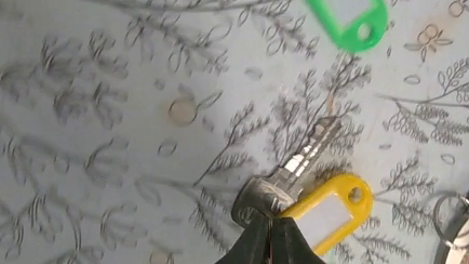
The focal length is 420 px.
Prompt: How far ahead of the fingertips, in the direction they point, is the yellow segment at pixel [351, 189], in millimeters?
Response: It's 17 millimeters.

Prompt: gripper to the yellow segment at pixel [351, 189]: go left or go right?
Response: Pretty sure it's right.

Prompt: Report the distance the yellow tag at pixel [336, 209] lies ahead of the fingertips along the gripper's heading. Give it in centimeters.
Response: It's 0.9 centimeters.

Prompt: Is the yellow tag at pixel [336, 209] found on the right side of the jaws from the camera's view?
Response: yes

